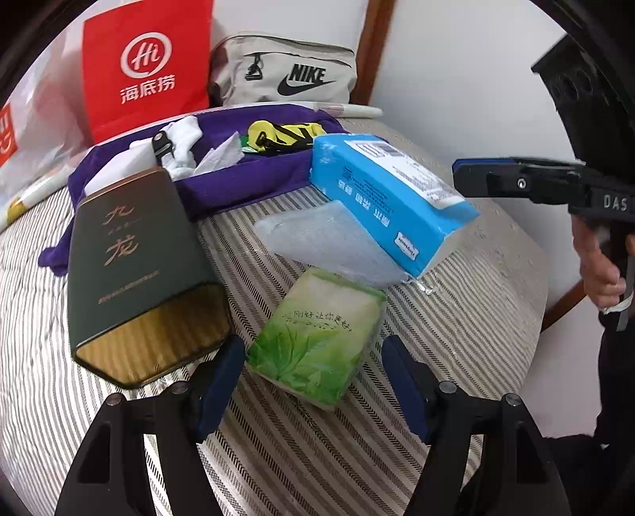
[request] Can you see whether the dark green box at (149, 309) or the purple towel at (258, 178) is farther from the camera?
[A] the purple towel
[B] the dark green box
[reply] [A] the purple towel
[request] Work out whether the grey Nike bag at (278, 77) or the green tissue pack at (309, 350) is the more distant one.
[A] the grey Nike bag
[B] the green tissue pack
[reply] [A] the grey Nike bag
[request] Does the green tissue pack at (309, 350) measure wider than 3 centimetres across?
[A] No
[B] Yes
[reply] [B] Yes
